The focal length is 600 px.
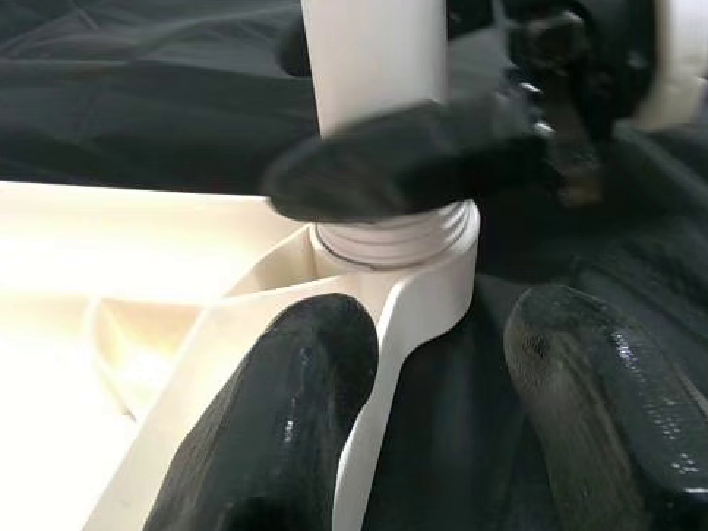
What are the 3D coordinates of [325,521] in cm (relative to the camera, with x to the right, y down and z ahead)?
(-0.3, 2.9, 6.6)

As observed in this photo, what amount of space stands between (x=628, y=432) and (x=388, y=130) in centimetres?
9.2

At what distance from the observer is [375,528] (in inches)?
5.99

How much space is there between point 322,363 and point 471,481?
10.6cm

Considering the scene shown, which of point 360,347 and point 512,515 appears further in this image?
point 512,515

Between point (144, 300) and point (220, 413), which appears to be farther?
point (144, 300)

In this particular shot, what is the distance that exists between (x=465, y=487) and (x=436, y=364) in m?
0.041

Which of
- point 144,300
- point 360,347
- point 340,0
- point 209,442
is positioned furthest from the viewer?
point 144,300

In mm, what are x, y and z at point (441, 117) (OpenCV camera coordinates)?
(20, -33, 134)

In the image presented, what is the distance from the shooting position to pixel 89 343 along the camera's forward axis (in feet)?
0.636

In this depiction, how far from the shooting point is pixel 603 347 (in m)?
0.069

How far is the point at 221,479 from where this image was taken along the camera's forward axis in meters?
0.058

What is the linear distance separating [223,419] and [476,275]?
0.163 meters

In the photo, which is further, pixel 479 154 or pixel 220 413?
pixel 479 154

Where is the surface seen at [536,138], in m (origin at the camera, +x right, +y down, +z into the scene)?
(0.042, -0.029, 0.136)

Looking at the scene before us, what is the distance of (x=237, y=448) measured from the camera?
2.40 inches

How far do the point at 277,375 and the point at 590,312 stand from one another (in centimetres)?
4.1

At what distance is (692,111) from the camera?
5.54 inches

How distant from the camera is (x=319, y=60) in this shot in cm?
14.4

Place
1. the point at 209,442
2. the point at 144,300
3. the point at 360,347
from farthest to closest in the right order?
the point at 144,300, the point at 360,347, the point at 209,442

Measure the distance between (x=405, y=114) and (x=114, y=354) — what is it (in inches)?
4.88

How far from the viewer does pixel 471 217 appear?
0.594ft

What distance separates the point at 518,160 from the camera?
0.136 metres
